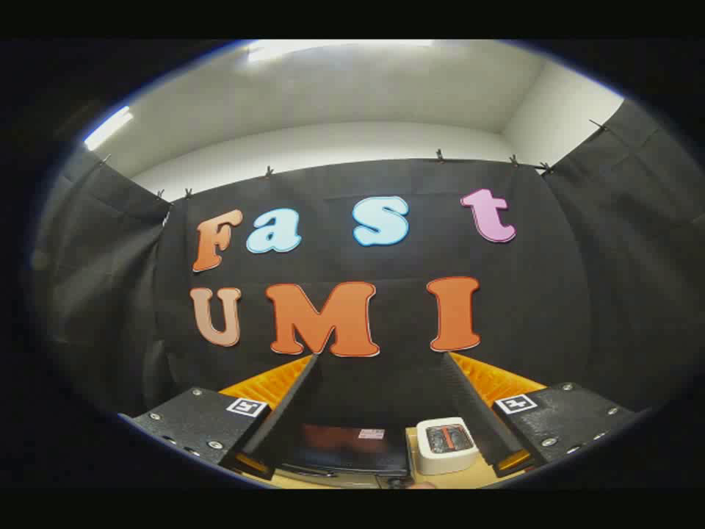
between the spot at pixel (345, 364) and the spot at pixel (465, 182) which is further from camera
the spot at pixel (465, 182)
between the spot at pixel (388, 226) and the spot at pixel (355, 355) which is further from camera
the spot at pixel (388, 226)
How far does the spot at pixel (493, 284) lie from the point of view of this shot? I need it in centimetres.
approx. 80.8 centimeters
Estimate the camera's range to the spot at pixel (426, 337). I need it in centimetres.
approx. 76.3 centimeters
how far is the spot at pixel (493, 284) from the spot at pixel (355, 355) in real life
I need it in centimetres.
approx. 60.2 centimeters
